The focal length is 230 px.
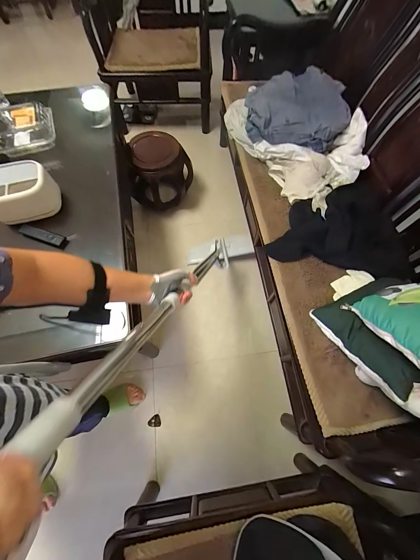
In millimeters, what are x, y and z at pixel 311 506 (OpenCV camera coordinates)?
(270, 604, 618)

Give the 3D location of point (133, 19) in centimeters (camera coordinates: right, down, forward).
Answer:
(-53.3, -181.9, 162.0)

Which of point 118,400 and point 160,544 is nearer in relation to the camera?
point 160,544

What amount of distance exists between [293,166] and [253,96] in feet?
1.325

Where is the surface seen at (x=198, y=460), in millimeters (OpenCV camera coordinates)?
(-49, 794, 1023)

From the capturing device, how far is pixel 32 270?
333 mm

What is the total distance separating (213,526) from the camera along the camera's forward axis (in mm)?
603

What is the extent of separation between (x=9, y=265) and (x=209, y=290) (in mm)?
1042

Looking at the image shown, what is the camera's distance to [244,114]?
114.2 centimetres

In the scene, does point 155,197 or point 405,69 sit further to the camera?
point 155,197

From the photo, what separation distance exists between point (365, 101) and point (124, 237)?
1.178 meters

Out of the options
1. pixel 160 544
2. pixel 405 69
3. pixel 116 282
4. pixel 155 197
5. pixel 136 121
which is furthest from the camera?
pixel 136 121

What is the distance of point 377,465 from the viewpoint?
48.5 centimetres

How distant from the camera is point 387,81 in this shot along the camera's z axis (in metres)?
0.934

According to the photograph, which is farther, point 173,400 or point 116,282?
point 173,400

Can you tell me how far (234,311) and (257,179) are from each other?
67.8cm

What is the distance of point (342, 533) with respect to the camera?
58.0 cm

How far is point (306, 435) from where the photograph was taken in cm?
81.9

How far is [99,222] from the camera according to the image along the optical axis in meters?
0.872

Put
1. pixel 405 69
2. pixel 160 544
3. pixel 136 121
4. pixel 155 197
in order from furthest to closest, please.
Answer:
pixel 136 121 → pixel 155 197 → pixel 405 69 → pixel 160 544

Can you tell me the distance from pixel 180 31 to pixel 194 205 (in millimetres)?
1124

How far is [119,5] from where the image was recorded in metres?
1.507

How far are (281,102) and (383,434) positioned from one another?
119.8cm
